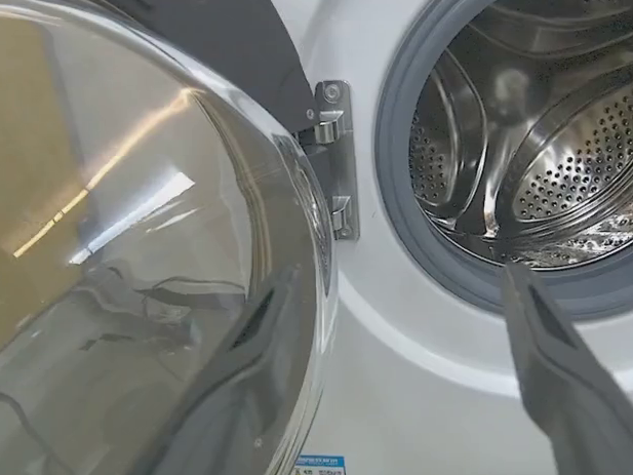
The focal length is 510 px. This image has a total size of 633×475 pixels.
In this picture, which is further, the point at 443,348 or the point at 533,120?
the point at 533,120

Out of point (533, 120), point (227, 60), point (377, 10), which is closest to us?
point (227, 60)

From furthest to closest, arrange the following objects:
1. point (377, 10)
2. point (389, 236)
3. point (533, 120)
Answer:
point (533, 120)
point (389, 236)
point (377, 10)

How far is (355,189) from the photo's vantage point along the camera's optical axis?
443 mm

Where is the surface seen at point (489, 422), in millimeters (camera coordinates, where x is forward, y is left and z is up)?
(497, -177, -194)

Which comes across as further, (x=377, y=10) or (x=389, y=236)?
(x=389, y=236)

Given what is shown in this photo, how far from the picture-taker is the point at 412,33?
389 millimetres

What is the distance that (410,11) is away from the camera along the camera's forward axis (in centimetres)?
38.1

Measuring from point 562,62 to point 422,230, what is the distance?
42.6 centimetres

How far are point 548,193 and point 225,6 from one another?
0.59m

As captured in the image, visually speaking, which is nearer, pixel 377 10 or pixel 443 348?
pixel 377 10

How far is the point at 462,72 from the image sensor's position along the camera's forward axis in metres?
0.72

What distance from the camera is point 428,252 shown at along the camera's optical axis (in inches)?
18.08

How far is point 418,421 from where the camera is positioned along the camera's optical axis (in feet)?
1.69

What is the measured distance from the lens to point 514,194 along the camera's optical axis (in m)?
0.78

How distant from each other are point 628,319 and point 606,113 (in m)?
0.33

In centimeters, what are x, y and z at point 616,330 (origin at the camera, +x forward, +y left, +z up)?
(44.4, -28.8, -9.2)

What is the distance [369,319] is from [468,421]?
0.15 metres

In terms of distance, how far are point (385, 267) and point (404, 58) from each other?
0.614 feet

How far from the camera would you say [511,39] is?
0.68 metres

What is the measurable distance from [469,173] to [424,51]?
433 millimetres

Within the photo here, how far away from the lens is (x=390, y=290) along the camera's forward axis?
1.578ft

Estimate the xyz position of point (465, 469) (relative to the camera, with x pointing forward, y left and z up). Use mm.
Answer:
(530, -161, -258)
